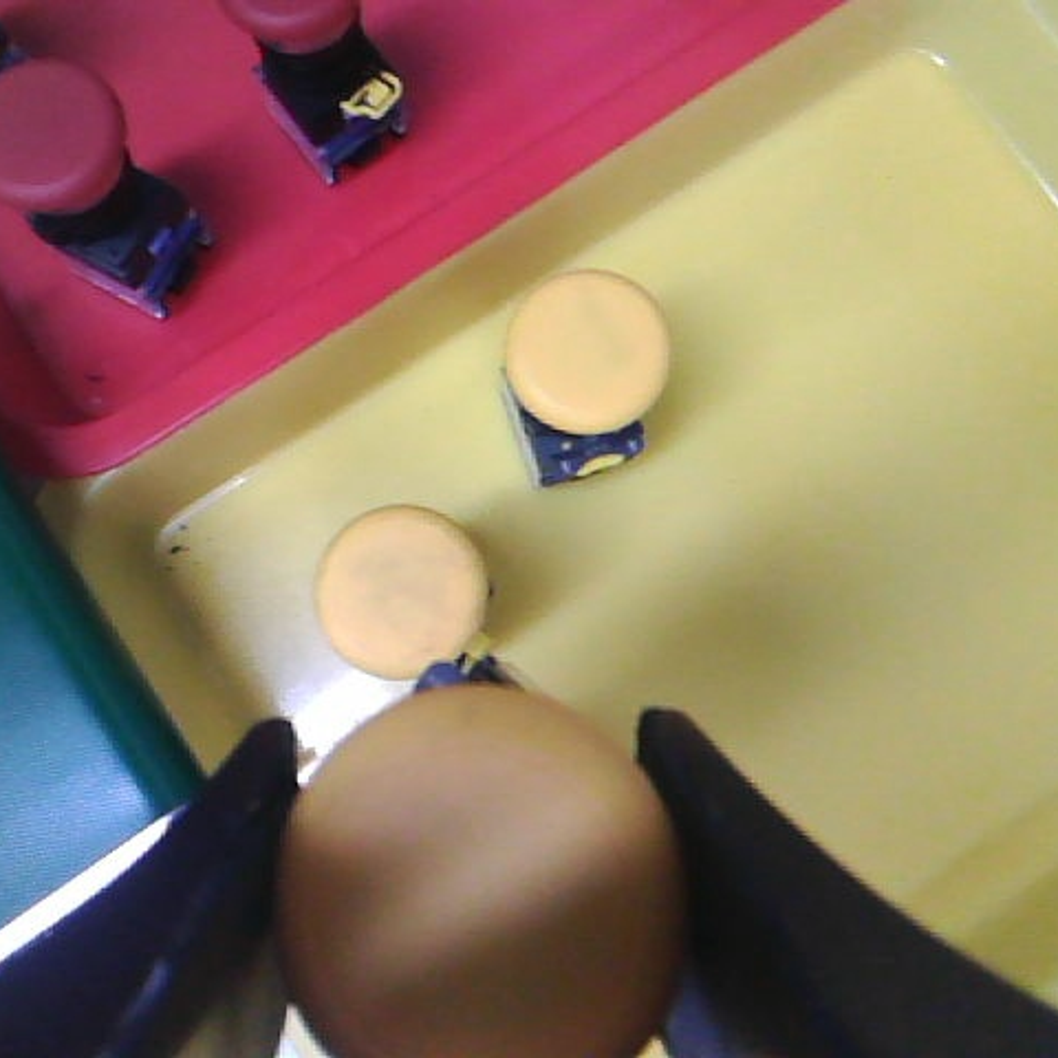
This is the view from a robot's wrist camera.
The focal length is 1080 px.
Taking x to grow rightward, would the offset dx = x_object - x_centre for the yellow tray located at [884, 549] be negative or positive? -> positive
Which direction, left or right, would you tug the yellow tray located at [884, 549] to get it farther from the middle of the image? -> right
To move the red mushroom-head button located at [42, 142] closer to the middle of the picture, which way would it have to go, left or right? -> right
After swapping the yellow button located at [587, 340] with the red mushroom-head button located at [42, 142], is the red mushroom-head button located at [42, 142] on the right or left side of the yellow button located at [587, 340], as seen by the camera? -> right
